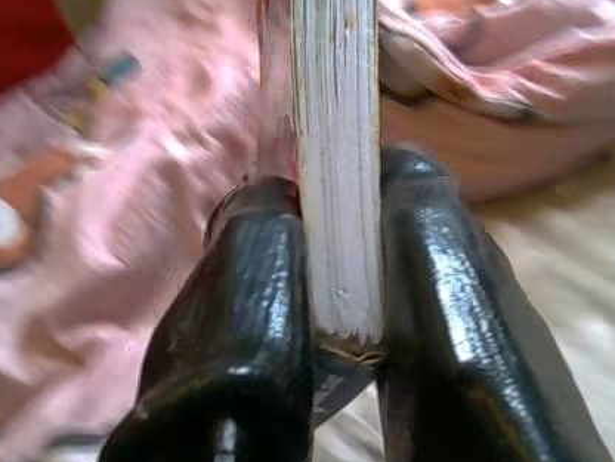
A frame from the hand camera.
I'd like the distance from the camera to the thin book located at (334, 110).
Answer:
7.1 cm
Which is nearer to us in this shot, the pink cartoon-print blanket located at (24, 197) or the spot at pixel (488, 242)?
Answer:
The spot at pixel (488, 242)
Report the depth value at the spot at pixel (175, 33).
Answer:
68.4 cm
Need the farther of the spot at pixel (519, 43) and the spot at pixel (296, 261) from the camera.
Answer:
The spot at pixel (519, 43)
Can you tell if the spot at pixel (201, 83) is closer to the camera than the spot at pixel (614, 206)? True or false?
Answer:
False
